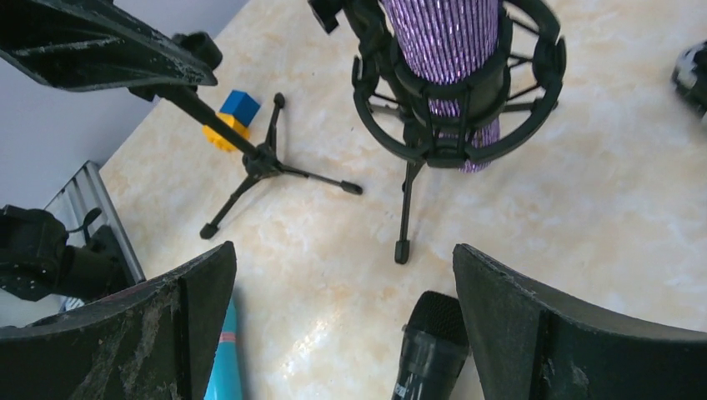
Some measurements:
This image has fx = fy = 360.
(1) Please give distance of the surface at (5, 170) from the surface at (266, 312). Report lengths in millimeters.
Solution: roughly 594 mm
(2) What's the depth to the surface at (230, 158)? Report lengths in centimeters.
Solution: roughly 49.8 cm
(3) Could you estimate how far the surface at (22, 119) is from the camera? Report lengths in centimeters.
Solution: roughly 59.4 cm
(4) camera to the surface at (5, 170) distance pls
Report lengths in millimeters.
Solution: roughly 616 mm
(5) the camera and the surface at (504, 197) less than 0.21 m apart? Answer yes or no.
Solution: no
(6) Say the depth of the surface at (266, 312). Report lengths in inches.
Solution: roughly 14.5 in
